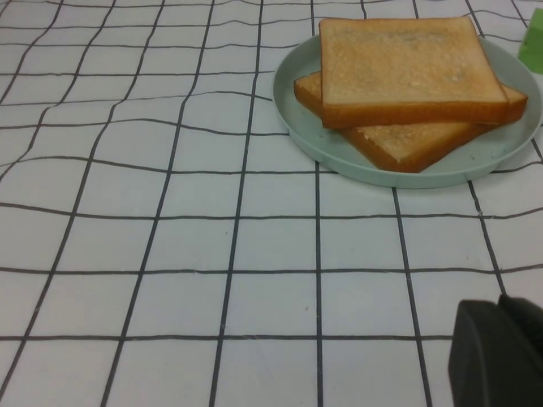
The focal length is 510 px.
Determine the additional camera distance of the spot at (x=306, y=170) over the spot at (x=295, y=278). I need it in cm. No need to be exact.

6 cm.

What is the Euclidean distance between the spot at (x=306, y=170) and the spot at (x=405, y=227)? I need it in cm. No need to be exact.

7 cm.

please estimate depth for the spot at (x=405, y=227)
I need it in cm. No need to be exact.

29 cm.

Out of the spot at (x=472, y=281) and the spot at (x=373, y=52), which is closer in?

The spot at (x=472, y=281).

am i right that the spot at (x=537, y=66) is further from camera than the spot at (x=390, y=251)

Yes.

I need the actual distance from the spot at (x=373, y=52) to the spot at (x=537, y=66), not the on-screen one. I need it in cm. No need to be exact.

14 cm.

